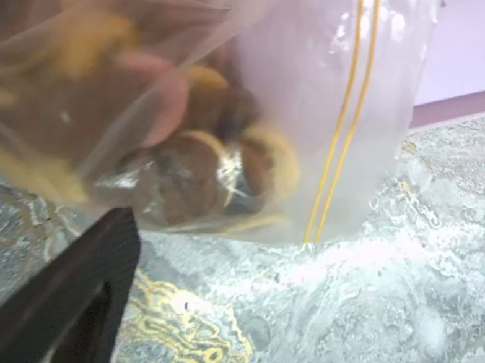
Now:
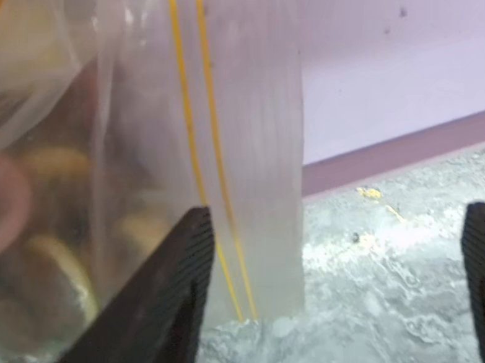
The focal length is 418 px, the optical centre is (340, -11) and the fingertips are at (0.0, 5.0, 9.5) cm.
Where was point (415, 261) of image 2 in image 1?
[439, 206]
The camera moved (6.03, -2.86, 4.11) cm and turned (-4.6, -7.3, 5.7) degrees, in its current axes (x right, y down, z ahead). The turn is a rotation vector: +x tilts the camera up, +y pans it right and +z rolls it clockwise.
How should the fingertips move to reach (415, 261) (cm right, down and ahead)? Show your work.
Same point in image 1: (439, 206)
Lens distortion: small
Without the rotation = (439, 206) rotated by (4.6, 7.3, -5.7) degrees = (512, 160)
Shift in y = 160 - 261 = -101 px
Pixels from centre = 160 - (-11) = 171 px
Depth = (focal length * move down - pixels from centre * move ahead) / shift = (418 * (-2.86) - 171 * 4.11) / (-101) = (-1195.48 - 702.81) / (-101) = -1898.29 / (-101) = 18.8 cm
Right of the camera: about 3.4 cm
Down from the camera: about 11.5 cm
Offset = (right, down, depth) - fingertips = (3.4, 11.5, 18.8) - (0.0, 5.0, 9.5) = (3.4, 6.5, 9.3) cm
If I closed now, would that point be between the fingertips? no
